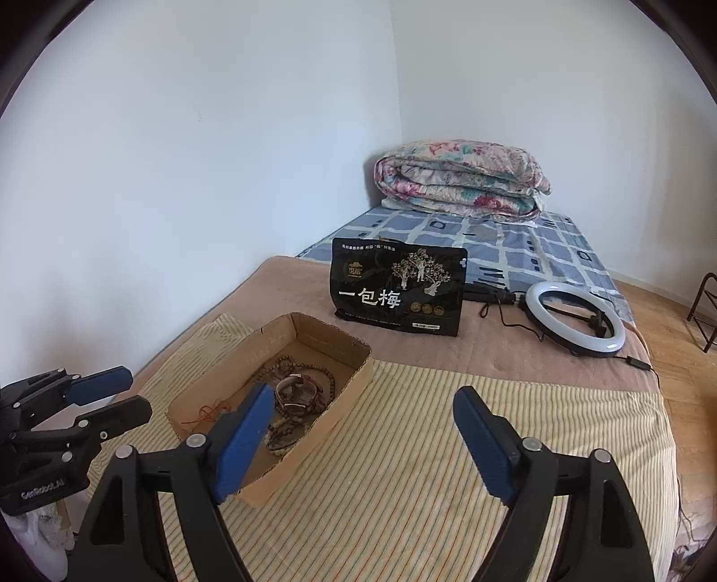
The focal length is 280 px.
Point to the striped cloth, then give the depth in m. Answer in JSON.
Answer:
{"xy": [448, 470], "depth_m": 0.269}

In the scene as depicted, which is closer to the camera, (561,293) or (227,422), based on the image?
(227,422)

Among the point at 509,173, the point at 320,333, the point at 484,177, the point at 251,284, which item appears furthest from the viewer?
the point at 484,177

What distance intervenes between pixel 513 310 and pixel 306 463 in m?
0.47

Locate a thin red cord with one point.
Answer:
(213,409)

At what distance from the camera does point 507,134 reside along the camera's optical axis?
3.620 ft

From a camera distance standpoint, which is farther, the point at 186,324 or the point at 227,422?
the point at 186,324

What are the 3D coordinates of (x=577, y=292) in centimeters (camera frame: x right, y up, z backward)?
(52.1, 4.4, -51.2)

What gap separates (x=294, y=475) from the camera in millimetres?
279

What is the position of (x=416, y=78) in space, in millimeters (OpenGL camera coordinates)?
(312, 1308, -1111)

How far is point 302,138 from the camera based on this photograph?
711mm

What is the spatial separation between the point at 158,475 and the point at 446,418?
337mm

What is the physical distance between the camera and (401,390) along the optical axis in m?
0.38

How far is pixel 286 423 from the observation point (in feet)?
1.10

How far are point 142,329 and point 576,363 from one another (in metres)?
0.83

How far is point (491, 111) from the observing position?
1.07 meters

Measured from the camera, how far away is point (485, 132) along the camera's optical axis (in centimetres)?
115.7

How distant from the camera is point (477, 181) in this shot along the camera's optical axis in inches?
37.39

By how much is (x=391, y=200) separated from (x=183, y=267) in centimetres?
91.4
